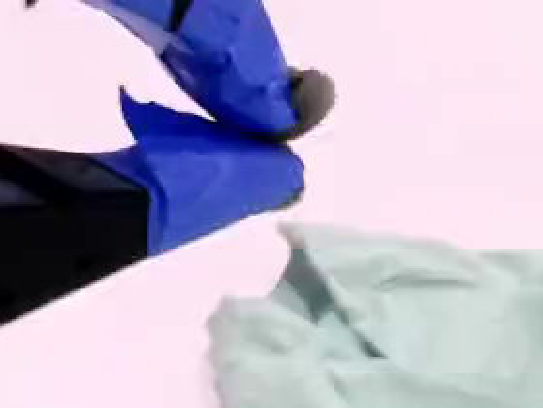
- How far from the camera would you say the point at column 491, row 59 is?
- Depth: 35.1 cm.
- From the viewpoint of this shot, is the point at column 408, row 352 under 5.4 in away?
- No.
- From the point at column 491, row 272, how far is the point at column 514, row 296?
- Just about 1.3 cm.
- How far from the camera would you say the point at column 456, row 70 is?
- 35.6 cm.
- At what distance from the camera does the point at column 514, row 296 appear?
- Maybe 23.3 cm.
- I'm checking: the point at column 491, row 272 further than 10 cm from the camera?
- Yes.
